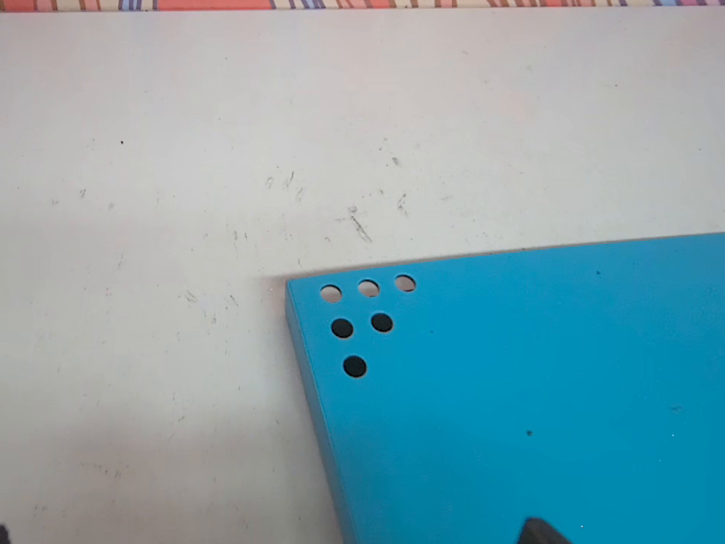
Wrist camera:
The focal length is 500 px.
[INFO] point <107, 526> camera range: 0.146m
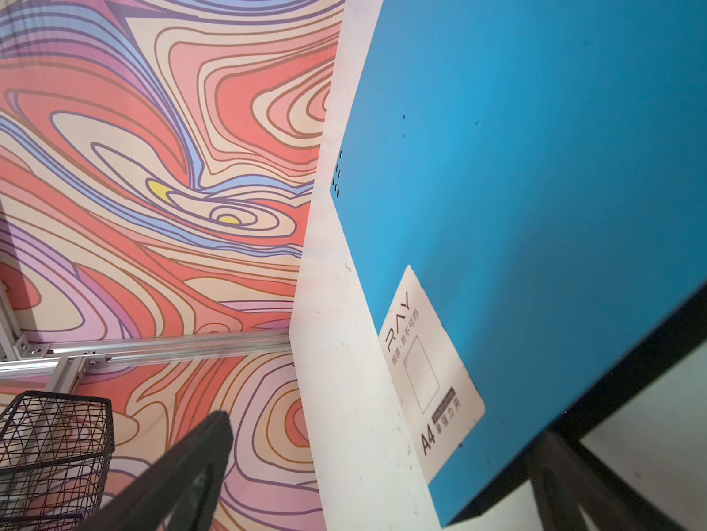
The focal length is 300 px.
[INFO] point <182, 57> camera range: 0.406m
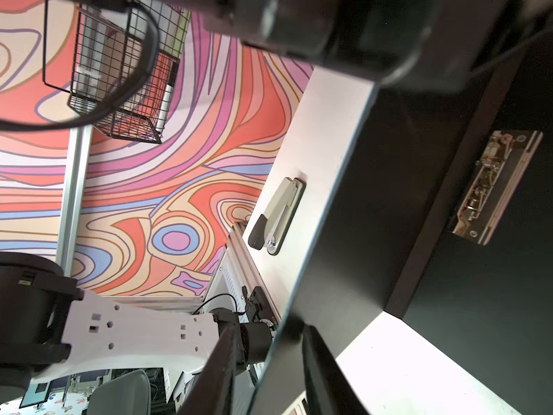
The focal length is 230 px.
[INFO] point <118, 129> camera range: 0.416m
